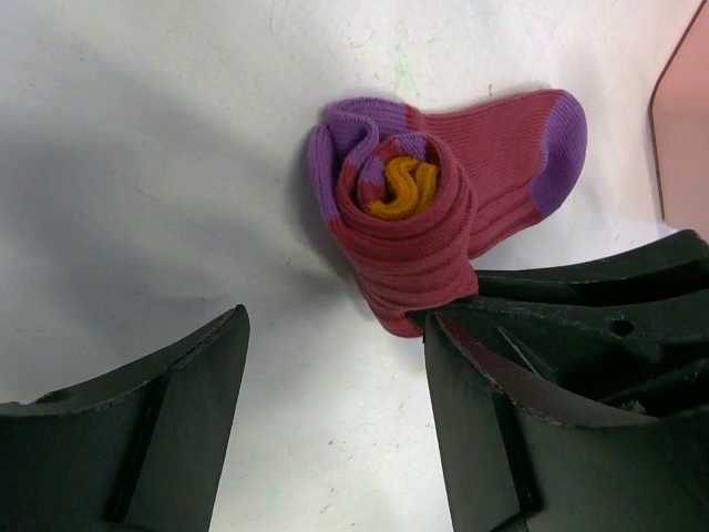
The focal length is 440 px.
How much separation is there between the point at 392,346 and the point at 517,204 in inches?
4.22

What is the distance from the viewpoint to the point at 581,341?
0.561 ft

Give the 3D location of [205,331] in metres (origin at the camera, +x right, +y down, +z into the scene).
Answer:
(-0.040, 0.017, 0.119)

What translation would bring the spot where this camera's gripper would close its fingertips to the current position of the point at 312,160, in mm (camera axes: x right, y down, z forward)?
(-8, -56, 4)

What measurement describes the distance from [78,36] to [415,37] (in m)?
0.117

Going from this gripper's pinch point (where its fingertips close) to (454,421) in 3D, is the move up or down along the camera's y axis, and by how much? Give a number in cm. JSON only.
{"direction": "down", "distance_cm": 2.0}

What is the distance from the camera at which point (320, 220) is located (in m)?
0.173

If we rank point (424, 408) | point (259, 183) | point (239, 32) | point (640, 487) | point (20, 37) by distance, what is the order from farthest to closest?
point (424, 408)
point (259, 183)
point (239, 32)
point (20, 37)
point (640, 487)

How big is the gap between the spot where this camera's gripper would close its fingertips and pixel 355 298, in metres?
0.057

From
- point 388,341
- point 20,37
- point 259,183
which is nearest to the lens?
point 20,37

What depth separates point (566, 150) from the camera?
245 mm

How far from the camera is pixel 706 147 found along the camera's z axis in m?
0.356

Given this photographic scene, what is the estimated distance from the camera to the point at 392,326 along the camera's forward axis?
0.194 m

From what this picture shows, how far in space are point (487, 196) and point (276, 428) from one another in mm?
156

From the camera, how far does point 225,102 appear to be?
130mm

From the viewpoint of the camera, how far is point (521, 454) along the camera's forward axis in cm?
6.5

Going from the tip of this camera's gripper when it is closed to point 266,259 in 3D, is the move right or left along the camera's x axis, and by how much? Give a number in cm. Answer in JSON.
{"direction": "left", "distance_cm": 2.6}

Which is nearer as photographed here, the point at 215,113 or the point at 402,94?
the point at 215,113

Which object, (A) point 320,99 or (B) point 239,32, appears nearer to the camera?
(B) point 239,32

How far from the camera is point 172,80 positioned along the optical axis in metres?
0.119

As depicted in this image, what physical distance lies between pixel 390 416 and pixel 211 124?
208 mm

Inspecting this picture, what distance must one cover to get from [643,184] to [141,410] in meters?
0.491

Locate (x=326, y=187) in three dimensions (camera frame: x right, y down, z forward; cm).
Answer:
(-1.0, -2.9, 15.6)

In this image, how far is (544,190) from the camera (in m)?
0.253

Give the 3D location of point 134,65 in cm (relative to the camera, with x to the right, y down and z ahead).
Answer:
(-5.7, -5.3, 11.1)

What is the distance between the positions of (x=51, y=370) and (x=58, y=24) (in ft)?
0.306

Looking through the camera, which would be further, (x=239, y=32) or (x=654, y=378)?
(x=654, y=378)
